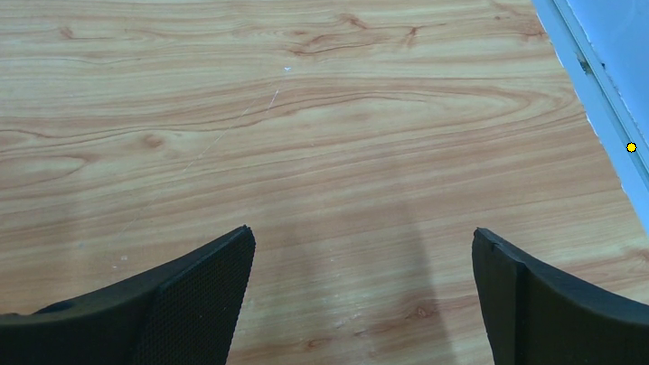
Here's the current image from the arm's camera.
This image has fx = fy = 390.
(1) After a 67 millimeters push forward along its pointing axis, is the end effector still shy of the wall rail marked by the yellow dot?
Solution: yep
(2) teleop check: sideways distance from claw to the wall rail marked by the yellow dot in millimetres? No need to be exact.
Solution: right 192 millimeters
